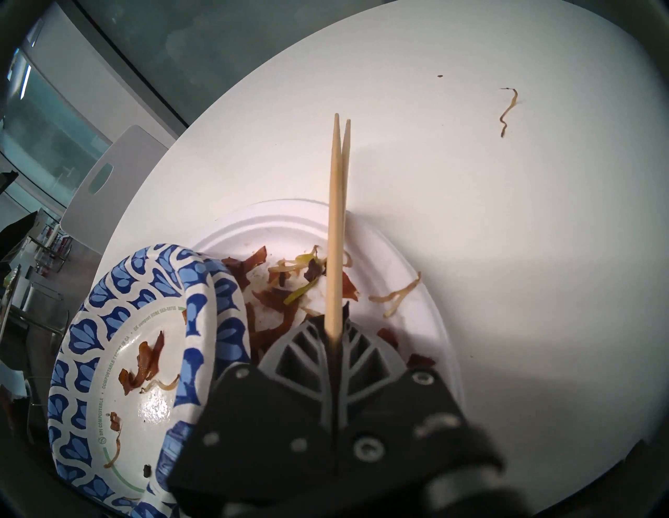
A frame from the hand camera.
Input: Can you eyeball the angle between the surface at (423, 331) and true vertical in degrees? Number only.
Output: 86
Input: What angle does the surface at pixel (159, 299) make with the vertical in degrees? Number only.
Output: 32
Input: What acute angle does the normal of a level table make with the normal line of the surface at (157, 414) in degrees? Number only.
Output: 2
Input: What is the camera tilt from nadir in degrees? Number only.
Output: 38
